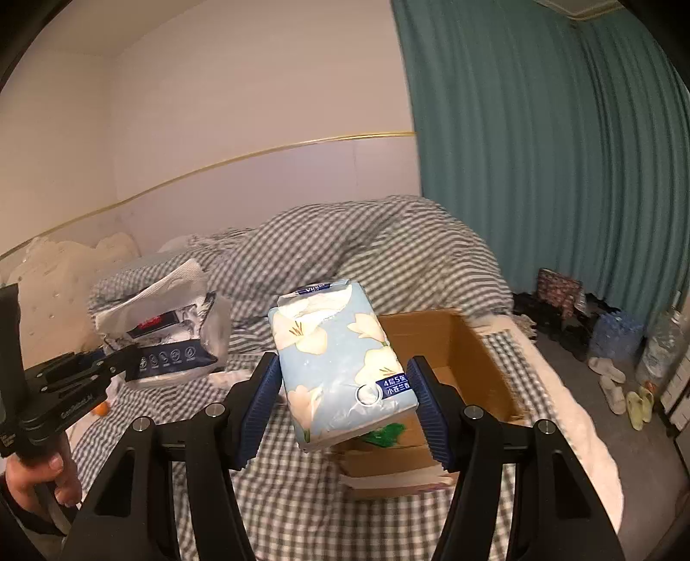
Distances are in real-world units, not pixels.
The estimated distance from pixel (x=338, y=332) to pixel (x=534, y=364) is 55.0 cm.
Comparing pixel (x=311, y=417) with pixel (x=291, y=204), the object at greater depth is pixel (x=291, y=204).
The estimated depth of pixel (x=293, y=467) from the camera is 36.7 cm.
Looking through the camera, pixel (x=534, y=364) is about 45.4 cm away.
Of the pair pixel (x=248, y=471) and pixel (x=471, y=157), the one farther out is pixel (x=471, y=157).
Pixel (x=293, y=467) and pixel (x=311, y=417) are 37.3 cm apart.
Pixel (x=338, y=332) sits 11.7 cm from the camera.
